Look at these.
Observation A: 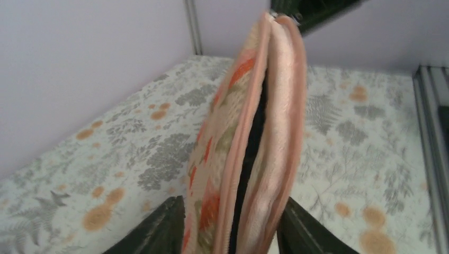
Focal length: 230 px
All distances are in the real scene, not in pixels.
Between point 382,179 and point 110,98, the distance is 0.657 m.
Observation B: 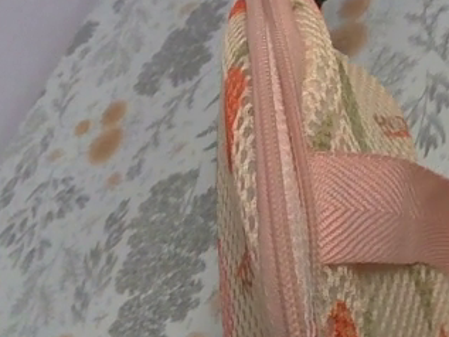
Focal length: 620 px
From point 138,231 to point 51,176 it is 0.158 m.
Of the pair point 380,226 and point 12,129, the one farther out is point 12,129.
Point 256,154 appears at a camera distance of 0.106 m.
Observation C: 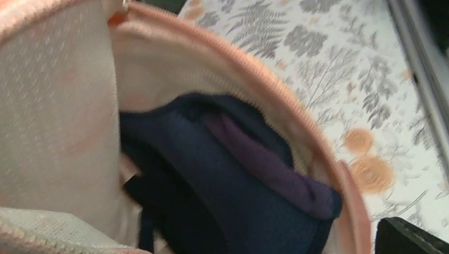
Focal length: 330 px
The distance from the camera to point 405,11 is 0.423 m.
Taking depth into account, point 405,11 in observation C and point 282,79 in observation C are 0.183 m apart.
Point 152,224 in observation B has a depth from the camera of 0.476 m.
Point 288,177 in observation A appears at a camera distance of 0.088 m.
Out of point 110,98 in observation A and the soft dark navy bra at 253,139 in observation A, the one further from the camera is point 110,98 in observation A.
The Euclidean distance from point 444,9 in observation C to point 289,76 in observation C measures 0.195 m.
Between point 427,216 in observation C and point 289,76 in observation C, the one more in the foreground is point 427,216 in observation C.
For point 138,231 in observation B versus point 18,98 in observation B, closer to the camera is point 138,231 in observation B.
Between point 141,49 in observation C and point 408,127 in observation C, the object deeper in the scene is point 408,127 in observation C.
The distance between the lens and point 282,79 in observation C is 0.425 m.
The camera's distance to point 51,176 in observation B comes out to 0.598 m.
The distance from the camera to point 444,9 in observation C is 0.387 m.
